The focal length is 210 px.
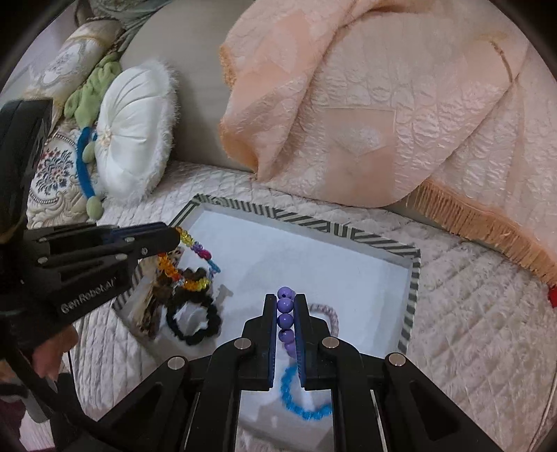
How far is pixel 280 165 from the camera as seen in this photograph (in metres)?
0.322

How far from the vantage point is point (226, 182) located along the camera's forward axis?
1.332 ft

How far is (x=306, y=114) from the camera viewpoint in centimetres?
24.8

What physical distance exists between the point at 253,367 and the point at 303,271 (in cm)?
17.9

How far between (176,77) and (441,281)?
1.940 feet

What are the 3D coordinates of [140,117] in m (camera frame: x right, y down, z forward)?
(-0.280, -0.261, 0.305)

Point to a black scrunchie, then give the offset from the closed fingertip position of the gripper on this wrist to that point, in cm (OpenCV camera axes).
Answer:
[195,319], offset (-10.2, 4.9, 10.1)

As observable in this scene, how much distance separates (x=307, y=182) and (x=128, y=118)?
396mm

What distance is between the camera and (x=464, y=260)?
8.11 inches

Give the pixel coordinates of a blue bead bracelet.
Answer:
[299,399]

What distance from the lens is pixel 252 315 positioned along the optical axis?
0.729 feet

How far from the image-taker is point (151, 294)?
0.753 ft

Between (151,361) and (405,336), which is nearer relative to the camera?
(405,336)

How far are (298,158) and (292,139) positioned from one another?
3.0 cm

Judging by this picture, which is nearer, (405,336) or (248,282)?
(405,336)

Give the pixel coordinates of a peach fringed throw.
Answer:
(383,104)

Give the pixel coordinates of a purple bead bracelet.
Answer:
(284, 318)

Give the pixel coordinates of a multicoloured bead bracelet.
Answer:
[198, 285]

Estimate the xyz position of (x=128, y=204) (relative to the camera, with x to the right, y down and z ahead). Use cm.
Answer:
(-36.8, -10.4, 42.0)

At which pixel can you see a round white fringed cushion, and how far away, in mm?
(132,136), 316 mm

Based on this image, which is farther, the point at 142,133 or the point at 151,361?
the point at 142,133

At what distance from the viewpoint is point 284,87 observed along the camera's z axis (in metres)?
0.213

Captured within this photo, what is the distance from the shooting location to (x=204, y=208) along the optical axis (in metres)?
0.338
